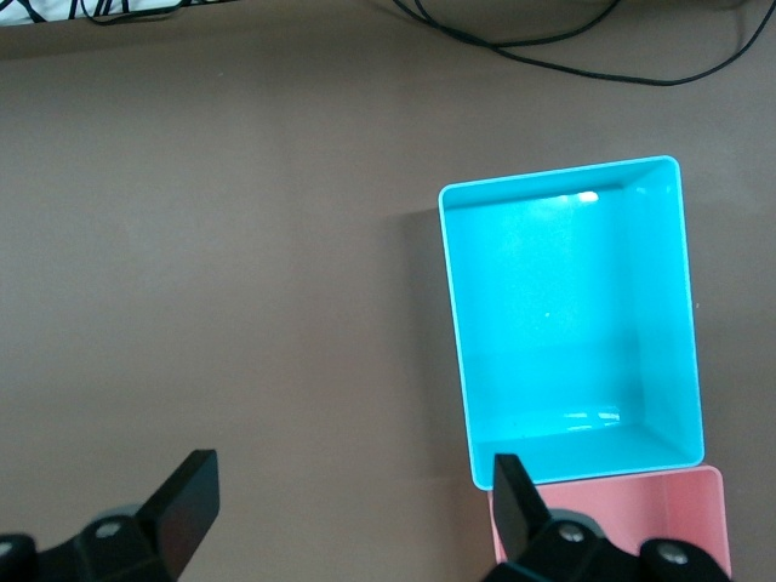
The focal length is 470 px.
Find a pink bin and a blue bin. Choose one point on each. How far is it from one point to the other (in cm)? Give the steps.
Pink bin: at (663, 503), depth ≈ 58.8 cm
Blue bin: at (570, 275), depth ≈ 57.1 cm
Difference across the image ≈ 31.4 cm
Depth difference = 58.8 - 57.1 = 1.7 cm
Distance = √(difference across the image² + depth difference²) = √(31.4² + 1.7²) = 31.4 cm
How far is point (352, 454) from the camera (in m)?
0.595
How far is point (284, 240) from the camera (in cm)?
57.9
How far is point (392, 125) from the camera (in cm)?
56.6
